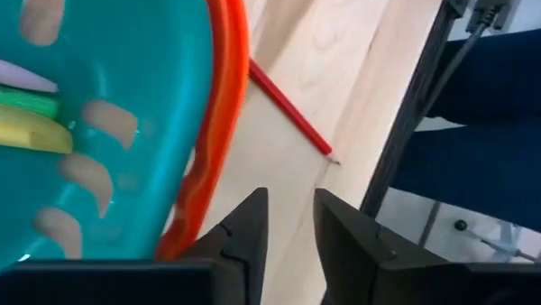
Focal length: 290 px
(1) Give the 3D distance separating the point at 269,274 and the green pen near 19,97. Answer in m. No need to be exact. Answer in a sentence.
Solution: Between the point at 269,274 and the green pen near 19,97, the distance is 0.17 m.
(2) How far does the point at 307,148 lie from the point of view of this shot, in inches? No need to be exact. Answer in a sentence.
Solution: The point at 307,148 has a depth from the camera of 8 in.
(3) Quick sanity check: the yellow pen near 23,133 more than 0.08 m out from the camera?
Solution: yes
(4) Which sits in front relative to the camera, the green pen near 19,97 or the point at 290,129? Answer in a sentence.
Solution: Between the green pen near 19,97 and the point at 290,129, the one that comes first in depth is the green pen near 19,97.
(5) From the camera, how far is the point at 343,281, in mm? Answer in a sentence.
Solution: The point at 343,281 sits 79 mm from the camera.
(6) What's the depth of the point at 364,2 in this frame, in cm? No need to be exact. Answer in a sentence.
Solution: The estimated depth of the point at 364,2 from the camera is 20 cm.
